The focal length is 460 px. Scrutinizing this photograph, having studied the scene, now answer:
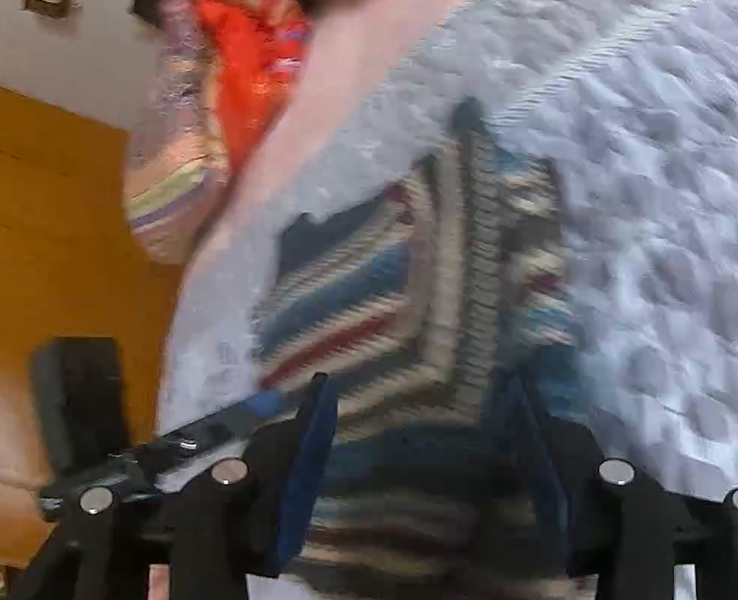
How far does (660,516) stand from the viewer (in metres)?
0.06

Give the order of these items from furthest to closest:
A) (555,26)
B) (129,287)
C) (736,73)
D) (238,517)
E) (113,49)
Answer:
1. (129,287)
2. (113,49)
3. (555,26)
4. (736,73)
5. (238,517)

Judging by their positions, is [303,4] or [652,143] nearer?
[652,143]

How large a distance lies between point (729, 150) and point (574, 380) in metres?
0.12

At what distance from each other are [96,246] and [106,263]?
0.356 ft

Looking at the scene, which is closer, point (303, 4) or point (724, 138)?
point (724, 138)

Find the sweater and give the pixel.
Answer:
(389, 292)

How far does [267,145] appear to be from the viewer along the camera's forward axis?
2.526 feet

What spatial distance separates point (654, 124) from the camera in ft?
0.59

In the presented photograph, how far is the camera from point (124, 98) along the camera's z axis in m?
2.07

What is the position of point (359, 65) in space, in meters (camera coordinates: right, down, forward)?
(-0.018, -0.293, 0.527)

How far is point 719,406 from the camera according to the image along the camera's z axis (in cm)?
13.7

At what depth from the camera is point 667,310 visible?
0.16m

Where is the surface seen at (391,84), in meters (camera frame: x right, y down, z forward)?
(0.019, -0.216, 0.429)

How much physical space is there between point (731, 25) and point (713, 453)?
0.20 metres

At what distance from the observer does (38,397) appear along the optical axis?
242 millimetres

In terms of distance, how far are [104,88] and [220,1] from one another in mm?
1762

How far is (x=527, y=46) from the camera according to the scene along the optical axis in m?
0.27
